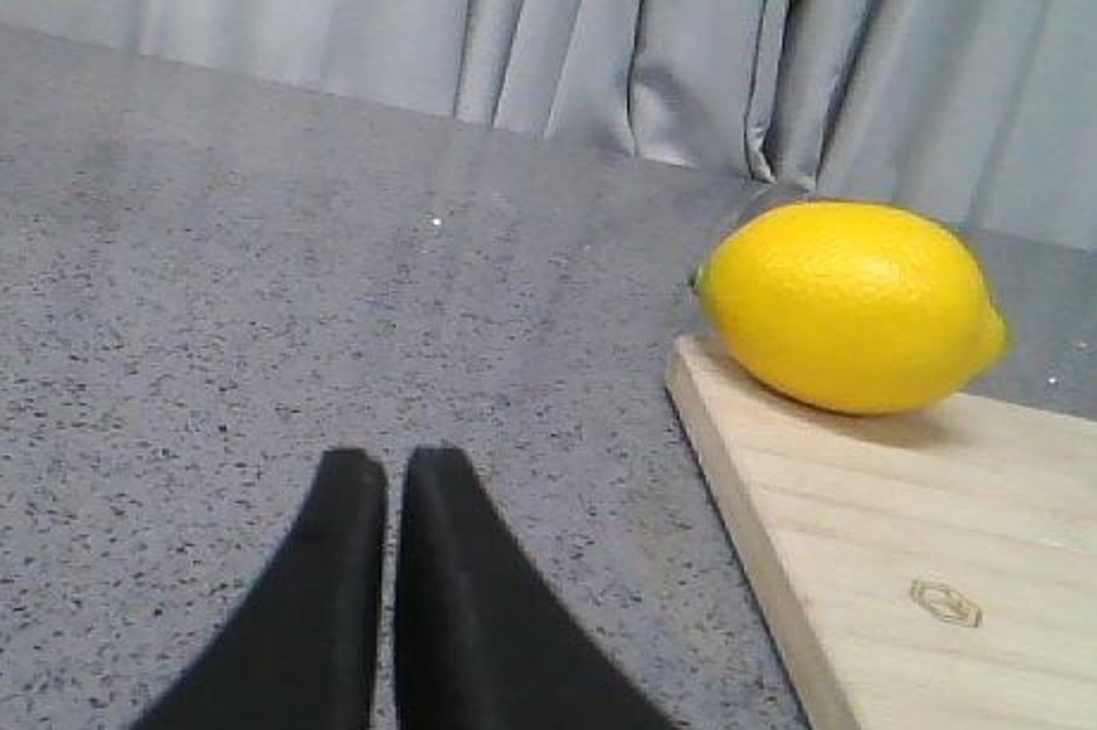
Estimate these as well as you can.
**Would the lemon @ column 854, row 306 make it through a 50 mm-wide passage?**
nope

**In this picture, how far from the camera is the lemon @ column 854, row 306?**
34.5 cm

